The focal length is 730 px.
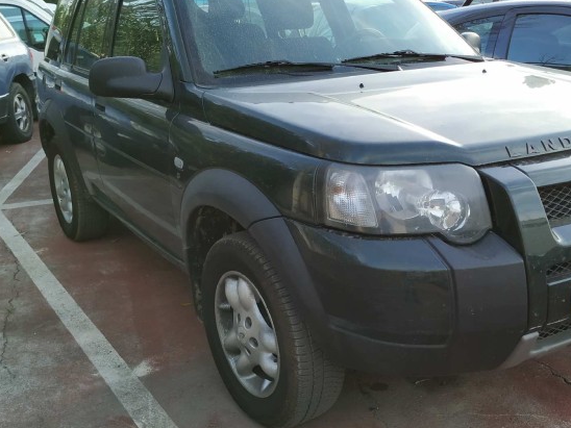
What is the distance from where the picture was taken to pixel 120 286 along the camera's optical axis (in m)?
4.65

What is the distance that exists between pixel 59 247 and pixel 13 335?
1.51 meters

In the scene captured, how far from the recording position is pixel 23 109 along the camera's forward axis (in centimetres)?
986

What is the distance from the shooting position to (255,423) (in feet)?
10.00

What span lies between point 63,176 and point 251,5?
2.53 m

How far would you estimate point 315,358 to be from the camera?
263cm

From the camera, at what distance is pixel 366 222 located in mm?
2346

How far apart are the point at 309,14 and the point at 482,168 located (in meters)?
1.56

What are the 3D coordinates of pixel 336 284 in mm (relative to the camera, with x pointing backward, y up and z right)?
(-2357, -229, 163)

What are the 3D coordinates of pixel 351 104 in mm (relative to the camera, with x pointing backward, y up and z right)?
(-2782, 417, 252)

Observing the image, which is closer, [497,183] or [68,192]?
[497,183]

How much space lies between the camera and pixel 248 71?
10.8 feet

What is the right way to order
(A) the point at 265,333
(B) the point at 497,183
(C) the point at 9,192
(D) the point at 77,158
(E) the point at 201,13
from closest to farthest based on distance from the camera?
(B) the point at 497,183
(A) the point at 265,333
(E) the point at 201,13
(D) the point at 77,158
(C) the point at 9,192

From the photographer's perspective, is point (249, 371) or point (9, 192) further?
point (9, 192)

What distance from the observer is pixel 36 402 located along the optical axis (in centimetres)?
334

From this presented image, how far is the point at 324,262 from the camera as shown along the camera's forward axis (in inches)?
93.7

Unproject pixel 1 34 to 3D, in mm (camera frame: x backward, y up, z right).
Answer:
(-9612, 2292, -3621)

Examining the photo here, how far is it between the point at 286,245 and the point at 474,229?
63 cm

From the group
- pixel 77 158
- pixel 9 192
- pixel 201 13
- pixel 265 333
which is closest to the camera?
pixel 265 333

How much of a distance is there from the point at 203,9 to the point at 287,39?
406 mm

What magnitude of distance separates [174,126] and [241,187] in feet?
2.35

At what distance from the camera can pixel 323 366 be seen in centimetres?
267
